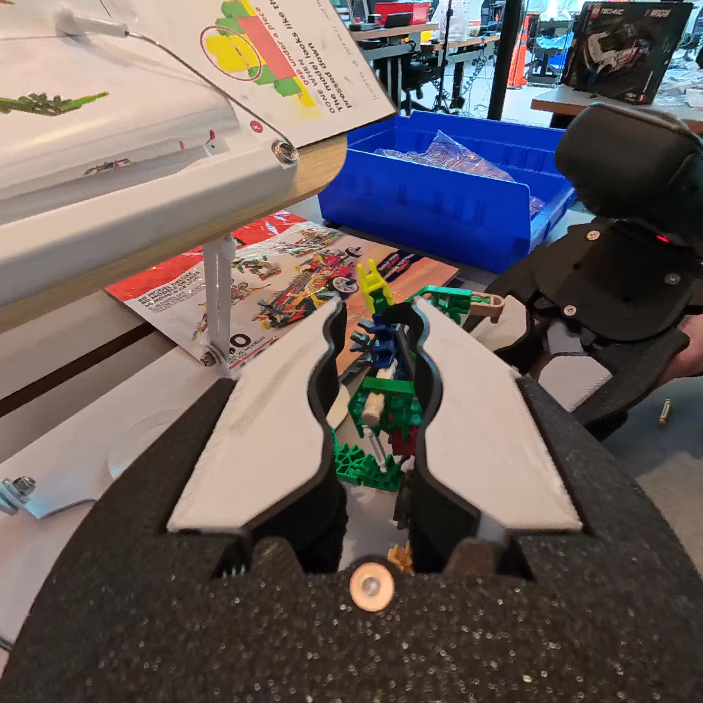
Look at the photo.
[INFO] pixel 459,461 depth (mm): 72
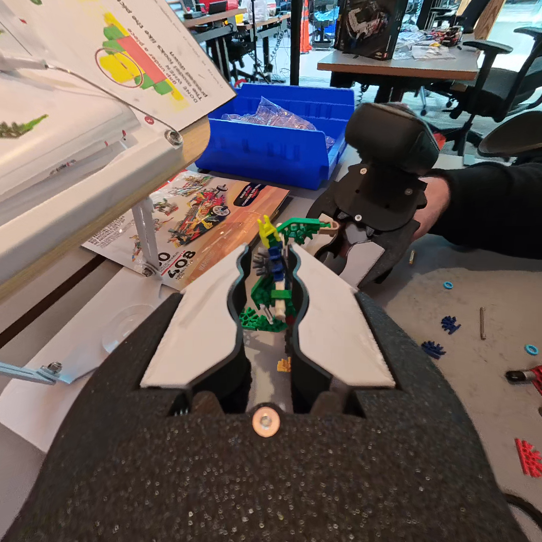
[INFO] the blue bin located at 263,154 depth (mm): 410
